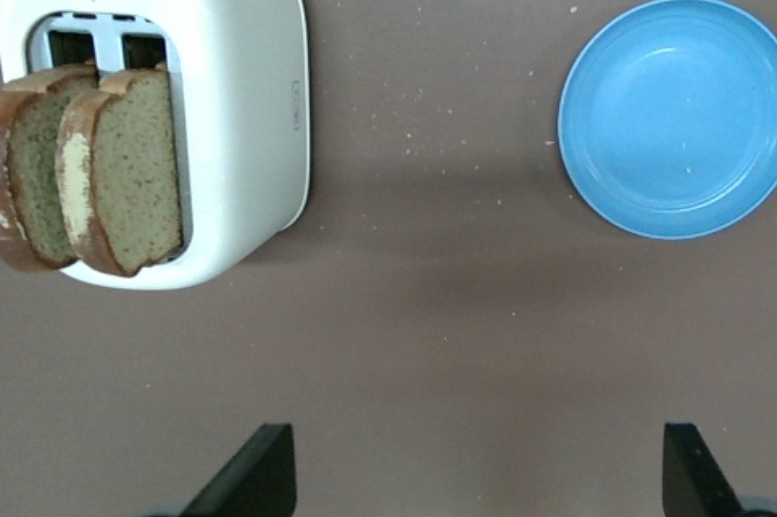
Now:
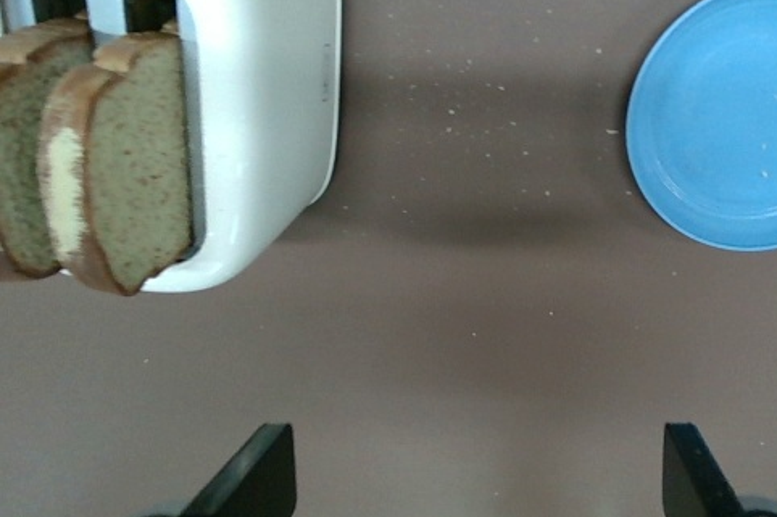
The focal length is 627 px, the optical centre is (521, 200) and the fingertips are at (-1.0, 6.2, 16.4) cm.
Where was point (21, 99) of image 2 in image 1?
[42, 120]
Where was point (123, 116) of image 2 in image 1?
[122, 128]
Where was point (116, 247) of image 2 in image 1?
[117, 233]
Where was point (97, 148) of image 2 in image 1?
[101, 150]
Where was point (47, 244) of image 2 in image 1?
[62, 238]
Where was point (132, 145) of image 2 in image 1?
[129, 151]
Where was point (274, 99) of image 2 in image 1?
[248, 120]
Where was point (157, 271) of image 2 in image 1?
[151, 262]
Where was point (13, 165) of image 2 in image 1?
[35, 171]
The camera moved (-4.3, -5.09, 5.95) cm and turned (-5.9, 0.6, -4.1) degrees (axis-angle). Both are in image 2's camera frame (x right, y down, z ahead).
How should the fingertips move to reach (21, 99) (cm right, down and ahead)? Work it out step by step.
Match in image 1: (42, 120)
Lens distortion: small
Without the rotation = (42, 120) rotated by (5.9, -0.6, 4.1) degrees = (30, 17)
Disparity in y = 17 - 99 = -82 px
Pixels from centre = 17 - 200 = -183 px
Depth = (focal length * move down - pixels from centre * move ahead) / disparity = (627 * (-5.09) - (-183) * 5.95) / (-82) = (-3191.43 - (-1088.85)) / (-82) = -2102.58 / (-82) = 25.6 cm
Right of the camera ≈ -20.6 cm
Down from the camera ≈ -4.2 cm
Offset = (right, down, depth) - fingertips = (-20.6, -4.2, 25.6) - (-1.0, 6.2, 16.4) = (-19.6, -10.4, 9.2) cm
Between the fingers? no
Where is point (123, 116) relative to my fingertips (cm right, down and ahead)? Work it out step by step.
Match in image 1: (122, 128)
Lens distortion: small
Without the rotation = (122, 128) rotated by (5.9, -0.6, 4.1) degrees = (113, 31)
Disparity in y = 31 - 116 = -85 px
Pixels from centre = 31 - 200 = -169 px
Depth = (focal length * move down - pixels from centre * move ahead) / disparity = (627 * (-5.09) - (-169) * 5.95) / (-85) = (-3191.43 - (-1005.55)) / (-85) = -2185.88 / (-85) = 25.7 cm
Right of the camera ≈ -16.5 cm
Down from the camera ≈ -3.5 cm
Offset = (right, down, depth) - fingertips = (-16.5, -3.5, 25.7) - (-1.0, 6.2, 16.4) = (-15.5, -9.7, 9.3) cm
Between the fingers? no
